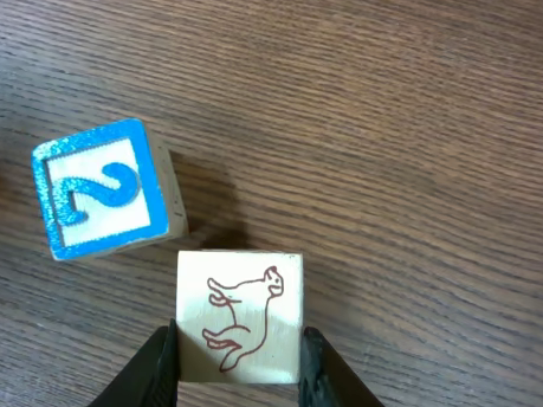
Which way should I jog the tool to line it up with the blue cube seen at (98, 189), left or right?
Answer:
Left
Say how far the tool tip is from the pale horse cube seen at (239, 317).
Answer:
0.011 m
The blue cube seen at (98, 189) — how far ahead of the fingertips along the approach axis?
Answer:
0.013 m
Where is the blue cube seen at (98, 189) vertically relative to where my hand is pointing, in the wrist camera image?
Answer:
Up by 0.036 m
